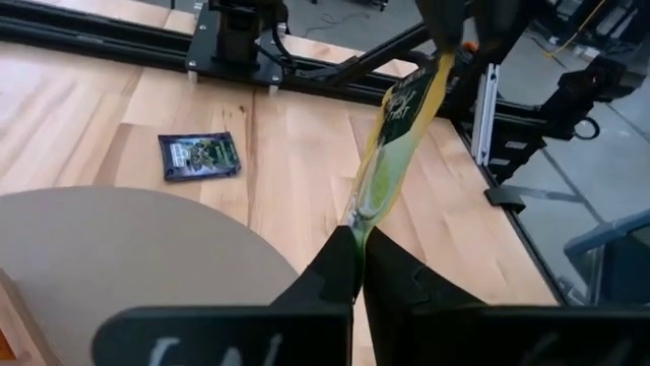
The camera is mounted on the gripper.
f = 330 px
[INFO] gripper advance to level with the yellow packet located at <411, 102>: 11 mm
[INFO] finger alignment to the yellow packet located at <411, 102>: 17 mm right and 45 mm up
